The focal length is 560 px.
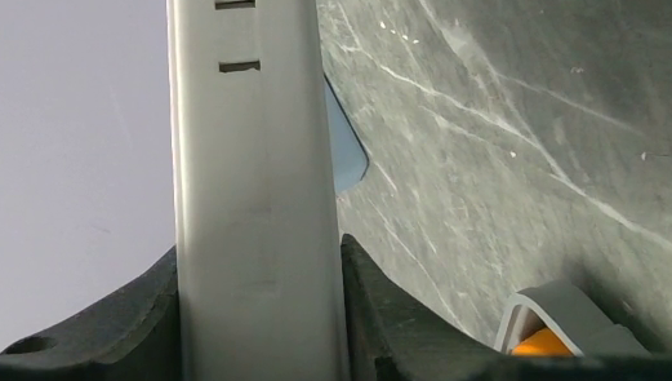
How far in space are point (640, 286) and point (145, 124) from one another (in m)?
0.529

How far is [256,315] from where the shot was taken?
0.106 metres

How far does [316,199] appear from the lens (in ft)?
0.359

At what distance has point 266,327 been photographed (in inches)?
4.15

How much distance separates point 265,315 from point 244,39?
0.182 feet

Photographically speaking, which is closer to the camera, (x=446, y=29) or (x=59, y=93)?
(x=446, y=29)

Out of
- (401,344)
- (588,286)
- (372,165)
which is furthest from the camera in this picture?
(372,165)

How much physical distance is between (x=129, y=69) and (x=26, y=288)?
10.27 inches

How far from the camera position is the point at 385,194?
1.146 ft

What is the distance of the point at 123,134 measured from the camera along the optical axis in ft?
1.934

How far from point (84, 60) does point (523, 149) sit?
1.658 feet

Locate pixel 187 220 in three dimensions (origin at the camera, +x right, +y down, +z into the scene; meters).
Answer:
(-0.029, 0.006, 0.108)

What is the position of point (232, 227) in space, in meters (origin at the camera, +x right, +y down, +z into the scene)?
(-0.020, 0.007, 0.108)

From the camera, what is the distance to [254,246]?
10.8 cm

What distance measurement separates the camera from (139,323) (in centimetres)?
8.3

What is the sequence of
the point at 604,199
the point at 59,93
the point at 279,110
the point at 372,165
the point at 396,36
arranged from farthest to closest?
the point at 59,93, the point at 372,165, the point at 396,36, the point at 604,199, the point at 279,110

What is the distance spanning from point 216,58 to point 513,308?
0.138 metres

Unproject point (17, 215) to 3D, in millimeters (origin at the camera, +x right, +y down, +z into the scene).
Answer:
(-335, 26, 564)

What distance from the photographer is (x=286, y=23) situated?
11.4 centimetres

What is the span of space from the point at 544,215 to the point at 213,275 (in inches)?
5.39

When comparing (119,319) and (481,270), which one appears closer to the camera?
(119,319)

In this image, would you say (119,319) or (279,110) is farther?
(279,110)

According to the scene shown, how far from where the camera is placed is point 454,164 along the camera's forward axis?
0.250 m
